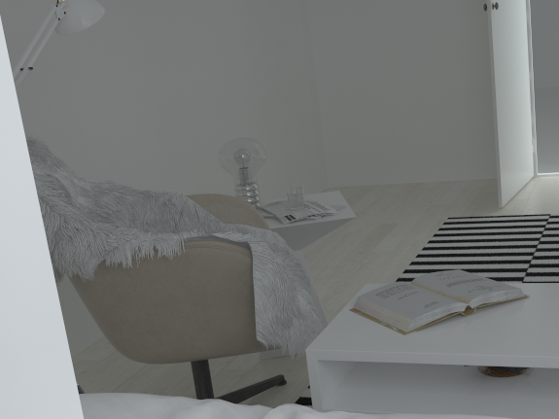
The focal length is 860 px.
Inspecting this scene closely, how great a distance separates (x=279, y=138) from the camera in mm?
5556

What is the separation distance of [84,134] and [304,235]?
1.14 m

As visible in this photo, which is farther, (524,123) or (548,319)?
(524,123)

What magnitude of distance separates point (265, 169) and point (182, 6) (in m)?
1.25

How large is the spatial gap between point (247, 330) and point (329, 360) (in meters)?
0.58

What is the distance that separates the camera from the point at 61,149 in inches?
137

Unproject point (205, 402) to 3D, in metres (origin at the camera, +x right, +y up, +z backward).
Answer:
(-0.07, -0.17, -0.76)

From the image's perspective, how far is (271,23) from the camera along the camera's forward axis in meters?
5.51

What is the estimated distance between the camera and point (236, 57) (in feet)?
16.5

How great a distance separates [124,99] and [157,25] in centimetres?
50

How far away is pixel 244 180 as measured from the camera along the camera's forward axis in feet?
10.7

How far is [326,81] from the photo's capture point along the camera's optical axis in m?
6.19

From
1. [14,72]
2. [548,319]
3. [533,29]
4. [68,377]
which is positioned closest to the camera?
[68,377]

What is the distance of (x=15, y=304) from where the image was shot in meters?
0.32

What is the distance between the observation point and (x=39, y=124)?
11.0ft

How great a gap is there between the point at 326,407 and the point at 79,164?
2.07 m

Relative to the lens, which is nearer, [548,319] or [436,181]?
[548,319]

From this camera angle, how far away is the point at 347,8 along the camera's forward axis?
237 inches

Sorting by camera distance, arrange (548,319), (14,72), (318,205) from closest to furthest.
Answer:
1. (548,319)
2. (14,72)
3. (318,205)

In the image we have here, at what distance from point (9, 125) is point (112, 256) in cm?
192

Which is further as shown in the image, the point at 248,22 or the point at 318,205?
the point at 248,22

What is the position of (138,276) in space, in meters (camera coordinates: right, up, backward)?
(-0.37, -0.18, -2.26)

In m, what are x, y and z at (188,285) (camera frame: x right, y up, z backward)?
(-0.24, -0.20, -2.26)
